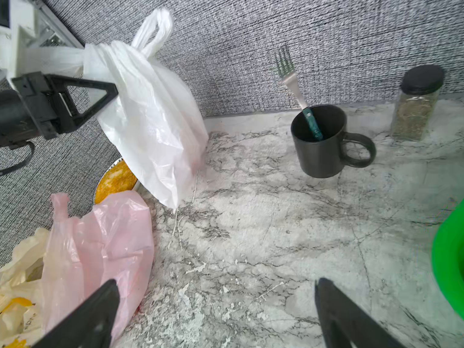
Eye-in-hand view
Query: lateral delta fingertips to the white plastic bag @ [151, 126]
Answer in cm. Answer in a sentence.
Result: The left/right displacement of the white plastic bag @ [151, 126] relative to the tool tip is 10.0 cm to the left.
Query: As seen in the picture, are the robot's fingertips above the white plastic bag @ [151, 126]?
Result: No.
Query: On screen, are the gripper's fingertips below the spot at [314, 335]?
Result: No.
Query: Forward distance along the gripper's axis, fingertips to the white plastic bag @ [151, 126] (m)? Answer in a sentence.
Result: To be level with the white plastic bag @ [151, 126], the gripper must still advance 0.237 m.
